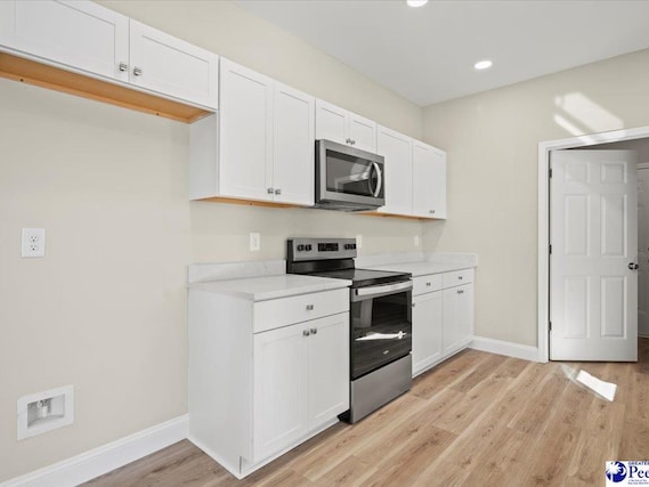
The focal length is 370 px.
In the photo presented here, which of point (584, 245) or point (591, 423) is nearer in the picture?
point (591, 423)

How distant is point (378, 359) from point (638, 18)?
3031mm

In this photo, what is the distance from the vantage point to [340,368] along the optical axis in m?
2.26

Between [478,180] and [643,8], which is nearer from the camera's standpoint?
[643,8]

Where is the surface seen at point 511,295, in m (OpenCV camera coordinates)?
(1.90, 0.53, 3.82)

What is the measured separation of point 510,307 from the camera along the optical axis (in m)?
3.83

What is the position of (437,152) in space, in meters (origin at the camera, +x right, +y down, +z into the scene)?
(1.22, -0.99, 4.05)

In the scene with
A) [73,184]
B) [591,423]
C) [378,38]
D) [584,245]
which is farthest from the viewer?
[584,245]

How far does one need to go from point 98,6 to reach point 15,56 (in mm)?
405

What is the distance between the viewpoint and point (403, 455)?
2.04 metres

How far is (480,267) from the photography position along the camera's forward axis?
159 inches

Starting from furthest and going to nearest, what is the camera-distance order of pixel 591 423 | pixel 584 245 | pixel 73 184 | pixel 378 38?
pixel 584 245 → pixel 378 38 → pixel 591 423 → pixel 73 184

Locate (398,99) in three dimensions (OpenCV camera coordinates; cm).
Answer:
(80, -156, 407)

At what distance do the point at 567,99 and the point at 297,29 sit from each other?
2583mm

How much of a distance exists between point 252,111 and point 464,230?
2.85 m

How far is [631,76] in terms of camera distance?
3211 millimetres

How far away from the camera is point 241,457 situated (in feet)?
6.10

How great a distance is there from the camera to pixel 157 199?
2.08 m

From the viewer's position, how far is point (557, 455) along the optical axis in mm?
2056

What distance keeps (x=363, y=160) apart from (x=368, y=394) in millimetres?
1682

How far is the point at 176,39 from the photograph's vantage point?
72.3 inches

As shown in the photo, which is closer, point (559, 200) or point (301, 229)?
point (301, 229)

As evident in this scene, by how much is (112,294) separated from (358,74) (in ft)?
9.28
